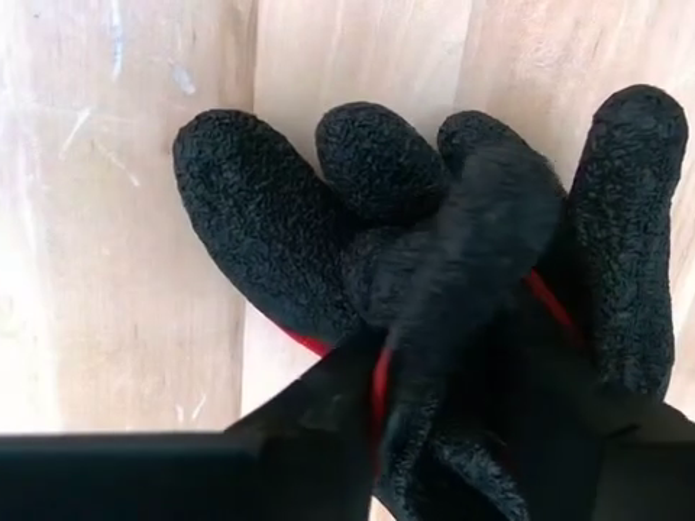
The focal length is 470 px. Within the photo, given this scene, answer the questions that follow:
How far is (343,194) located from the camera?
99 mm

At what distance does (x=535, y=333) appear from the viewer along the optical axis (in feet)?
0.27

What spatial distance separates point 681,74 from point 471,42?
0.06 meters

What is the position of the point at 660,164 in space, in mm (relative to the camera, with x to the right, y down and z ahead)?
(58, -18, 81)

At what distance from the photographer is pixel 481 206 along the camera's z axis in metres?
0.07

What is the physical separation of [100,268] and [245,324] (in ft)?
0.12

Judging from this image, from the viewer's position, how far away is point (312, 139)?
11.4 centimetres

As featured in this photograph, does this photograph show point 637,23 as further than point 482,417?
Yes

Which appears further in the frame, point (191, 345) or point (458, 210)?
point (191, 345)

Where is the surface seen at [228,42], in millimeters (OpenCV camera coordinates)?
(-26, -47, 104)

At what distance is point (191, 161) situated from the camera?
0.10m

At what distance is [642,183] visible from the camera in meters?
0.08

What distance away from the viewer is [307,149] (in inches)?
4.50

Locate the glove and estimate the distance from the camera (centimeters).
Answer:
(407, 261), 8.5 centimeters

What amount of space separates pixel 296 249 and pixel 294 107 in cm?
3.6

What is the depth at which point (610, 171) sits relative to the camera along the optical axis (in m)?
0.08

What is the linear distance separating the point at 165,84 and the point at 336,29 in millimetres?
39
